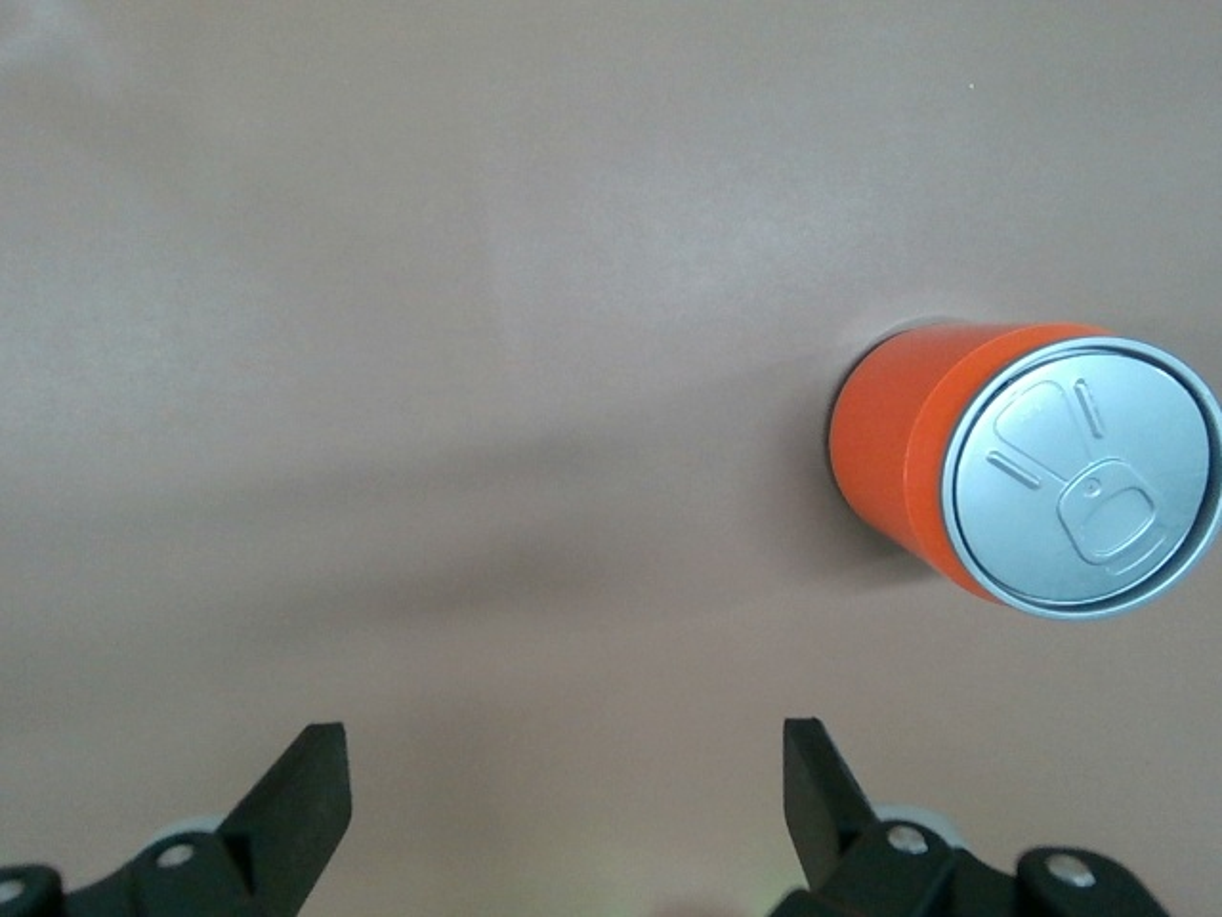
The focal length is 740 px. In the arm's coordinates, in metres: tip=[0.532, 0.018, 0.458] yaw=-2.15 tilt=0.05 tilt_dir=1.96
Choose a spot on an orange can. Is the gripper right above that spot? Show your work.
Orange can: at (1037, 459)
Going straight down, the gripper lands at: (614, 443)
Error right in the picture: about 0.248 m
Error up in the picture: about 0.017 m, ignoring height (the point only appears below the landing spot because of the viewpoint)
Picture right, in the arm's axes = (cos(yaw), sin(yaw)) = (cos(-2.15), sin(-2.15)) = (-0.547, -0.837)
Picture up, in the arm's axes = (-sin(yaw), cos(yaw)) = (0.837, -0.547)
Move = error right * picture right + error up * picture up = 0.248 * (-0.547, -0.837) + 0.017 * (0.837, -0.547) = (-0.121, -0.217) m
Goal = tip + move = (0.532, 0.018) + (-0.121, -0.217) = (0.411, -0.199) m
Distance to move = sqrt((-0.121)^2 + (-0.217)^2) = 0.248 m
Lined up (within 0.02 m)? 0.248 >= 0.02, so no
